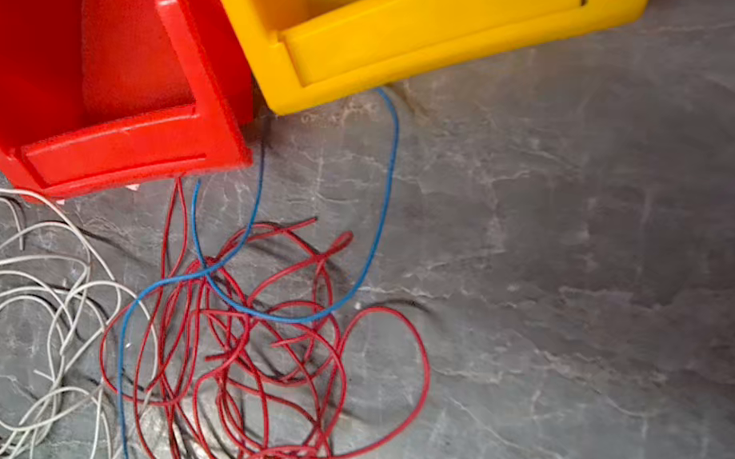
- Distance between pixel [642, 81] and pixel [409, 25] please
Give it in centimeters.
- About 8.0 cm apart.
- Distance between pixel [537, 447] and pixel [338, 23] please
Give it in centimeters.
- About 15.0 cm apart.
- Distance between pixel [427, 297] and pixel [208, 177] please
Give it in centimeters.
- About 10.9 cm apart.
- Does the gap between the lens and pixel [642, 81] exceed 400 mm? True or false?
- false
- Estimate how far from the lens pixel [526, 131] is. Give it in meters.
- The camera is 0.213 m from pixel [526, 131].
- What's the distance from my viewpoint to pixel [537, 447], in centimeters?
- 20.1 cm, roughly.
